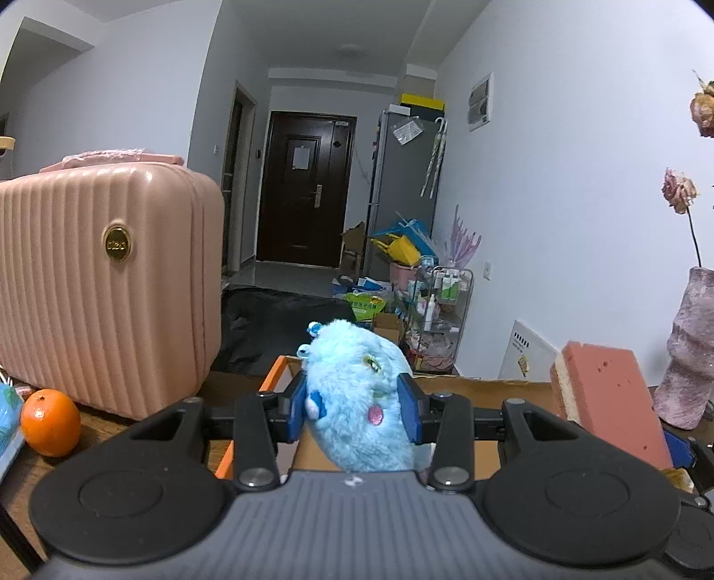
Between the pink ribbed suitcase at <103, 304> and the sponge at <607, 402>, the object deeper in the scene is the pink ribbed suitcase.
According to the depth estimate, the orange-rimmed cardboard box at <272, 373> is 11 inches from the camera.
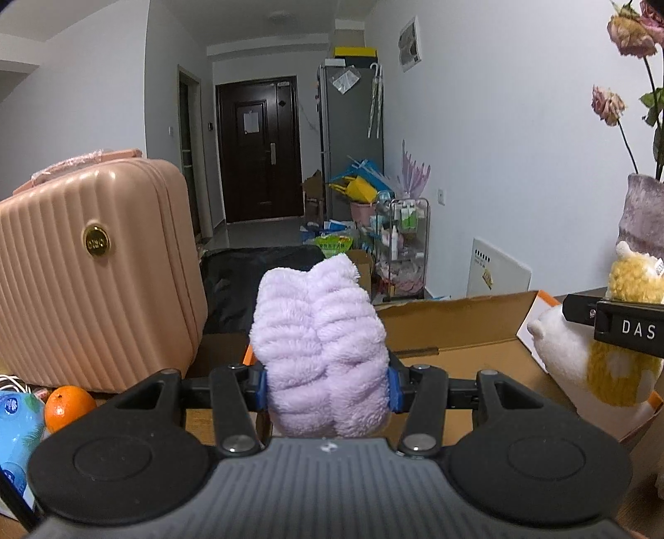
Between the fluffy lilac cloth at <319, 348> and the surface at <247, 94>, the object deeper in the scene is the surface at <247, 94>.
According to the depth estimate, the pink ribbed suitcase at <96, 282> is 8 inches from the camera.
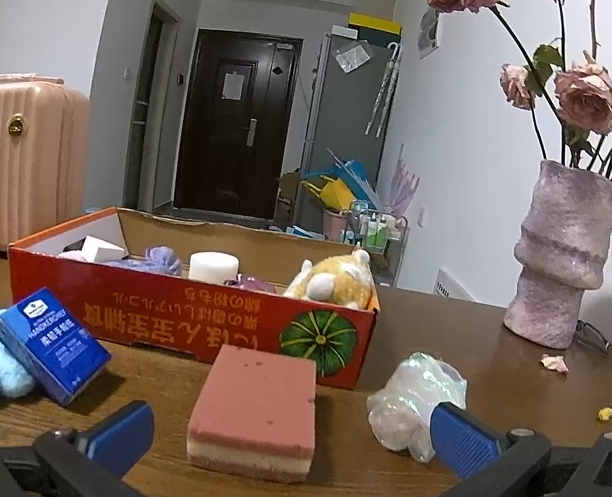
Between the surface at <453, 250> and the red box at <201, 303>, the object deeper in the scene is the surface at <453, 250>.
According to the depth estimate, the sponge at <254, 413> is 9 inches from the camera.
